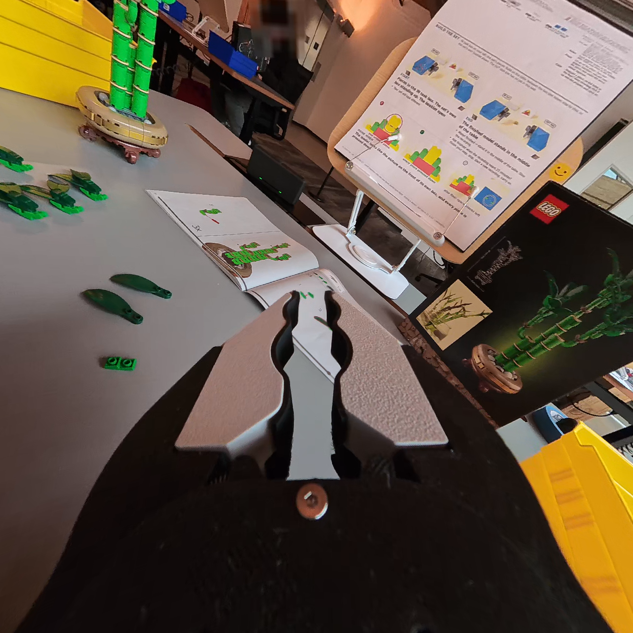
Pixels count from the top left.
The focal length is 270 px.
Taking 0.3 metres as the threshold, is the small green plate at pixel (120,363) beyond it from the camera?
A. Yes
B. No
B
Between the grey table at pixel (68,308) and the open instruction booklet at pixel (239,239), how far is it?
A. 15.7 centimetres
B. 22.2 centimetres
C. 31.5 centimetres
B
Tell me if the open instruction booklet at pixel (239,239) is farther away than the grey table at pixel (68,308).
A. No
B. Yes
B
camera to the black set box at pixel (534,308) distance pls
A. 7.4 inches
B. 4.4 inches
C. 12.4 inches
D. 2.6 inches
C
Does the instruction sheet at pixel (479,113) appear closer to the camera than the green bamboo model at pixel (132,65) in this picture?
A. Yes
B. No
B
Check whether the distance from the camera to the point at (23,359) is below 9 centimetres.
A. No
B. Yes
A
